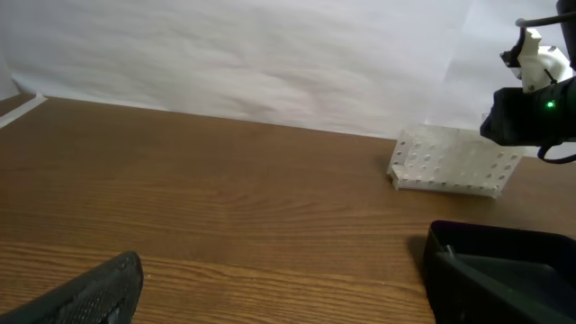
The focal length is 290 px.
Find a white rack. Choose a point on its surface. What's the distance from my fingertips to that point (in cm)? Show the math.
Where the fingertips would meet: at (282, 270), depth ≈ 9.6 cm
White rack: at (446, 160), depth ≈ 45.1 cm
Forward = object depth - fingertip depth = 45.1 - 9.6 = 35.5 cm
Right of the fingertips ≈ 25.7 cm
Down from the fingertips ≈ -3.9 cm
Straight-line distance = sqrt(forward^2 + right^2 + down^2) = sqrt(35.5^2 + 25.7^2 + (-3.9)^2) = 44.0 cm
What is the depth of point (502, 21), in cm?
52.2
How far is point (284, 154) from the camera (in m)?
0.532
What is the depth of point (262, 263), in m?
0.314
